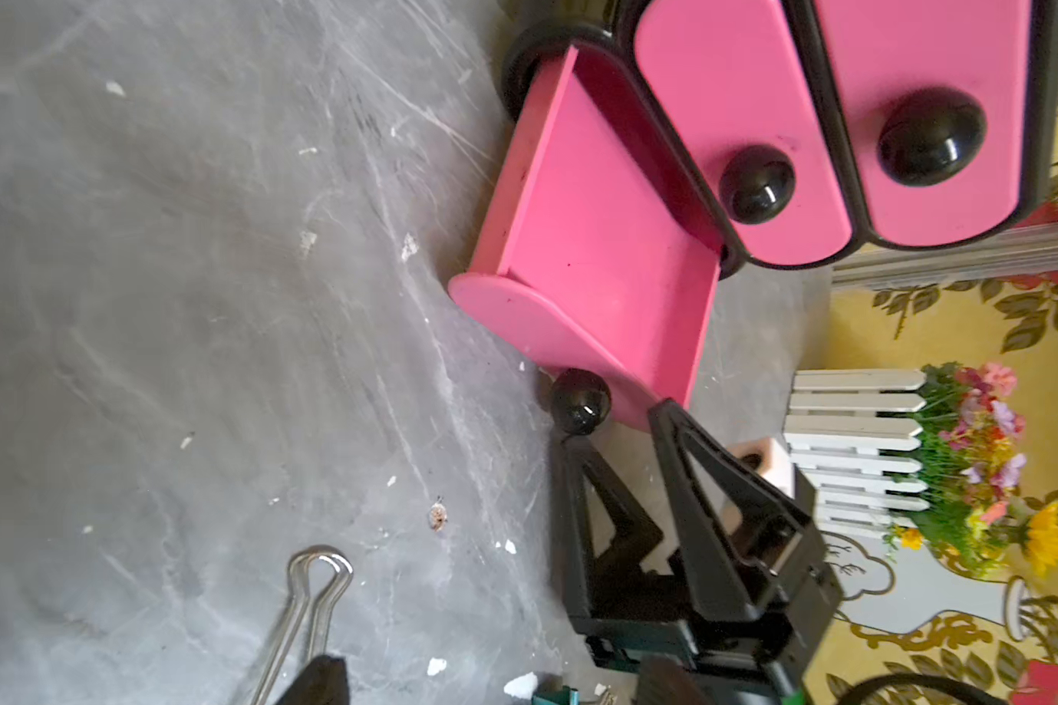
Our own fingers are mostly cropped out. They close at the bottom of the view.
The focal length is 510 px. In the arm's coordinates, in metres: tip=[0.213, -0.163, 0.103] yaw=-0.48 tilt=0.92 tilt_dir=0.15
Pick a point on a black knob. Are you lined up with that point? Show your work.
Black knob: pixel (933, 135)
Where the gripper would land if lowered straight down: (255, 569)
Gap right in the picture: about 0.168 m
Gap up in the picture: about 0.137 m
Picture right, in the arm's axes = (cos(yaw), sin(yaw)) = (cos(-0.48), sin(-0.48)) = (0.887, -0.462)
Picture up, in the arm's axes = (-sin(yaw), cos(yaw)) = (0.462, 0.887)
Move = gap right * picture right + gap up * picture up = 0.168 * (0.887, -0.462) + 0.137 * (0.462, 0.887) = (0.212, 0.044) m
Target = tip + move = (0.213, -0.163) + (0.212, 0.044) = (0.425, -0.119) m
Length of the move = sqrt(0.212^2 + 0.044^2) = 0.217 m
Lined up (within 0.02 m)? 0.217 >= 0.02, so no
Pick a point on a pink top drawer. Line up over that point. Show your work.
Pink top drawer: pixel (922, 17)
Where the gripper would land if lowered straight down: (255, 569)
Gap right in the picture: about 0.144 m
Gap up in the picture: about 0.164 m
Picture right, in the arm's axes = (cos(yaw), sin(yaw)) = (cos(-0.48), sin(-0.48)) = (0.887, -0.462)
Picture up, in the arm's axes = (-sin(yaw), cos(yaw)) = (0.462, 0.887)
Move = gap right * picture right + gap up * picture up = 0.144 * (0.887, -0.462) + 0.164 * (0.462, 0.887) = (0.203, 0.079) m
Target = tip + move = (0.213, -0.163) + (0.203, 0.079) = (0.416, -0.084) m
Length of the move = sqrt(0.203^2 + 0.079^2) = 0.218 m
Lined up before the move (within 0.02 m)? 0.218 >= 0.02, so no
